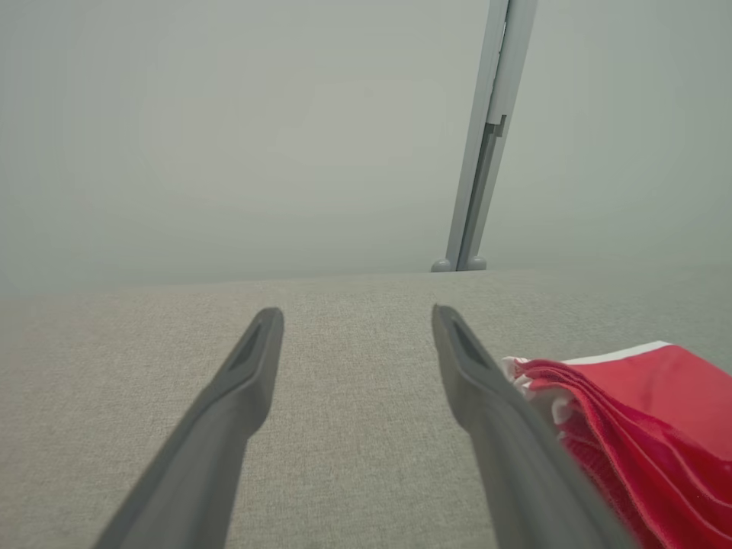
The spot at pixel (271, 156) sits 59 centimetres from the camera.
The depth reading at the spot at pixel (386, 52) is 55 centimetres.
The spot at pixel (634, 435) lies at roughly 15 centimetres from the camera.
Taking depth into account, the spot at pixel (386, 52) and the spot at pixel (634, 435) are 57 centimetres apart.
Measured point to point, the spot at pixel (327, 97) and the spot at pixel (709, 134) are 73 centimetres apart.
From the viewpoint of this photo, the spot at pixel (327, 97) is 57 centimetres away.
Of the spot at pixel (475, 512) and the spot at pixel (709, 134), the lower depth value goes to the spot at pixel (475, 512).
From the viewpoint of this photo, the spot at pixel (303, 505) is 18 centimetres away.
